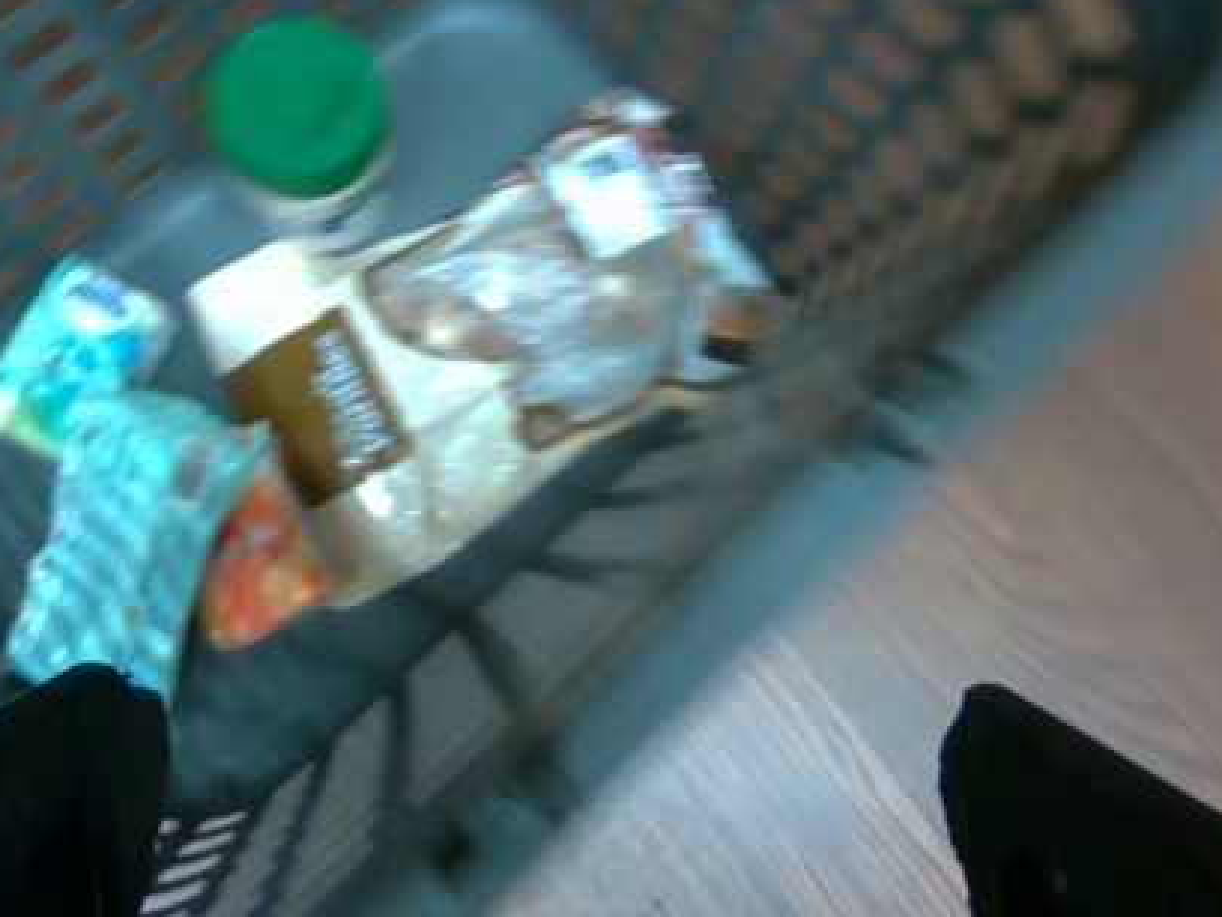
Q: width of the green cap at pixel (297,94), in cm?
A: roughly 6.5cm
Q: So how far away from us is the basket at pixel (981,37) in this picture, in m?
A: roughly 0.285m
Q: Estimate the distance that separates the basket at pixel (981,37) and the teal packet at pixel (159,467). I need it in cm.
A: roughly 31.4cm
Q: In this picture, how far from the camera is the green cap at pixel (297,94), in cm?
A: roughly 35.8cm
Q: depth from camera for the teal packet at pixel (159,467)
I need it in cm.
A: roughly 36.3cm
